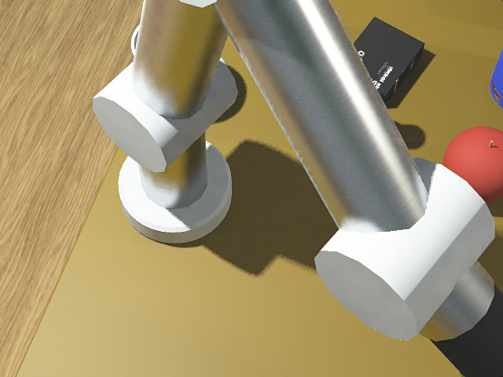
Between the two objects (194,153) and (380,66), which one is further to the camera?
(380,66)

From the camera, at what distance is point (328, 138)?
68.4 centimetres

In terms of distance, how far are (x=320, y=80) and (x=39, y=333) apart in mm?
505

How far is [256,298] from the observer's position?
1058 mm

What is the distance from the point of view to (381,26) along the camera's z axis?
119.4cm

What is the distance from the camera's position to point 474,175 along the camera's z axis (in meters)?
1.06

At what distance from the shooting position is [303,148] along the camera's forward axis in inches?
27.52

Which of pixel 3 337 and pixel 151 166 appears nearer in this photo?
pixel 151 166

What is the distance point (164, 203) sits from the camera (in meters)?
1.06

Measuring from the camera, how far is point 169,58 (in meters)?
0.79

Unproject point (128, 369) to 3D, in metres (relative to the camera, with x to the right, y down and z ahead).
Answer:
(-0.125, 0.184, 1.020)

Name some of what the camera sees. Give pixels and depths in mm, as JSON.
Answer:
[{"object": "box", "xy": [387, 55], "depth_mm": 1174}]

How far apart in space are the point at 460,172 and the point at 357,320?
19.1cm

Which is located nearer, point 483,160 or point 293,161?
point 483,160

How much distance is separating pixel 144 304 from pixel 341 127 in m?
0.44

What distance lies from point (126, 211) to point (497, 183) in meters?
0.40

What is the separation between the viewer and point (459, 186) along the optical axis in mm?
728

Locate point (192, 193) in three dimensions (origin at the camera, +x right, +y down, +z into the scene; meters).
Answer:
(-0.062, 0.005, 1.053)
